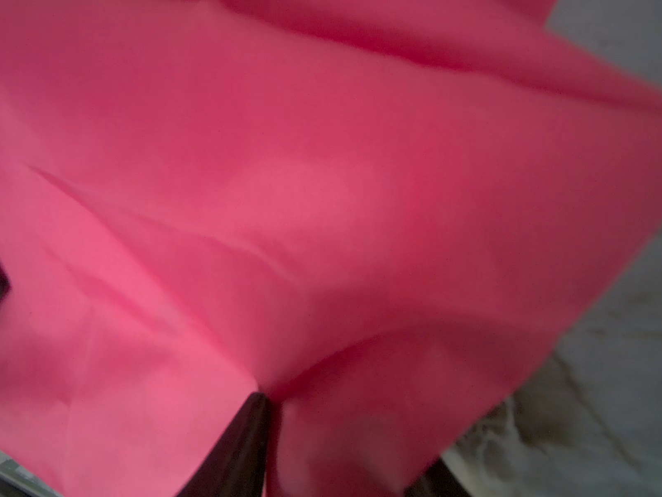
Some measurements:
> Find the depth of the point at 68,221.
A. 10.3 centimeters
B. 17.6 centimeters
A
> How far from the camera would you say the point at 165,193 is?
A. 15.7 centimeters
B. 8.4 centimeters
B
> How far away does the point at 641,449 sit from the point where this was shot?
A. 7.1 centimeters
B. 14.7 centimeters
A
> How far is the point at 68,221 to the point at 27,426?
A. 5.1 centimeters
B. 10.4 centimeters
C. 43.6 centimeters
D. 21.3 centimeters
B
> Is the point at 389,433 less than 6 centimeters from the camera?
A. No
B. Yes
A
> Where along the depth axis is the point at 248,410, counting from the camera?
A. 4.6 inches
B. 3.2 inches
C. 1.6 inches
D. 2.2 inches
B
